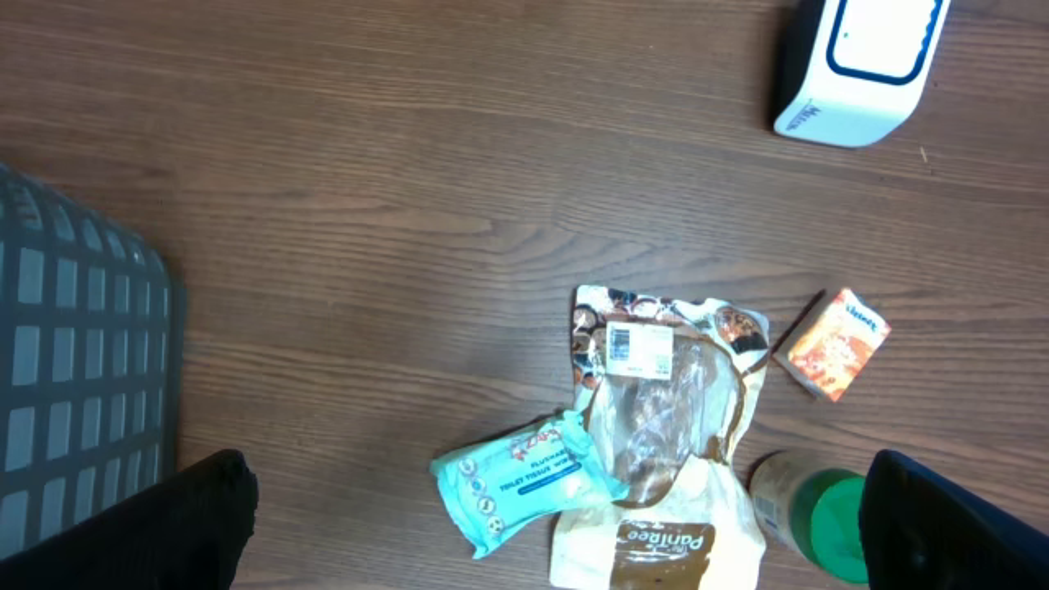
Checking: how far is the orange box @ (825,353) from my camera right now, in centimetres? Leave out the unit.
40.3
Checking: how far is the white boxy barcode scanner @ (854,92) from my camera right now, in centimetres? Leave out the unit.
38.8
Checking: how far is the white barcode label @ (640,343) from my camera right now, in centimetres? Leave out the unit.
40.0
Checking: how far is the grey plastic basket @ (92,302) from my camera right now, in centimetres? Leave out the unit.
28.4
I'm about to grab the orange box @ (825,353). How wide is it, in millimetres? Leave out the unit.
55
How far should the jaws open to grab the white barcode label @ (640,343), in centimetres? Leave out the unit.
4.7
